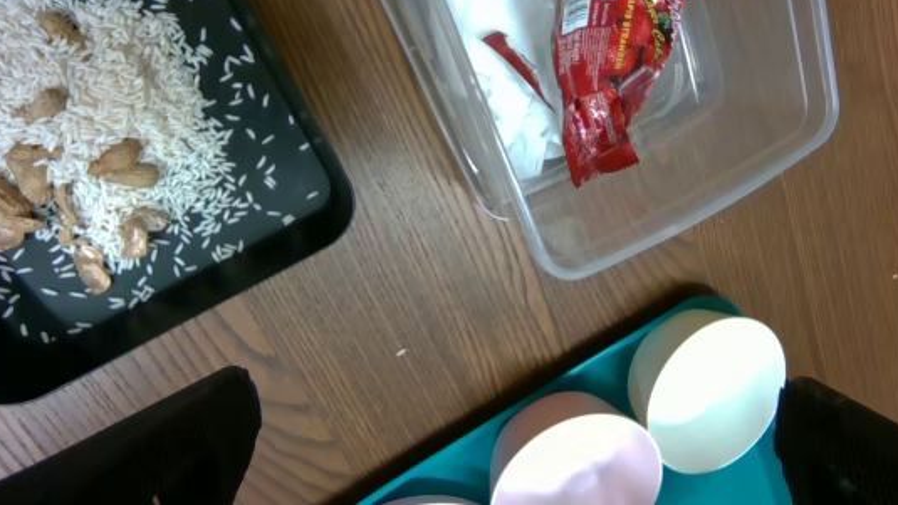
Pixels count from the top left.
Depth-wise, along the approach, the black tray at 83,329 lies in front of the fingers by 14.8 centimetres.
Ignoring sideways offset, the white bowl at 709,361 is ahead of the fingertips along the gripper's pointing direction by 21.6 centimetres.
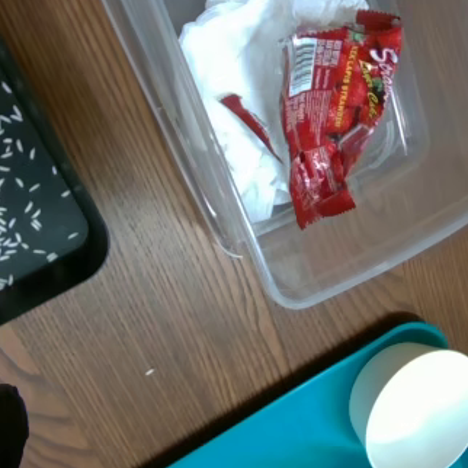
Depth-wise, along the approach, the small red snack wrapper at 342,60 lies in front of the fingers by 21.5 centimetres.
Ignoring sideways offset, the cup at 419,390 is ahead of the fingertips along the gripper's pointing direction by 21.9 centimetres.
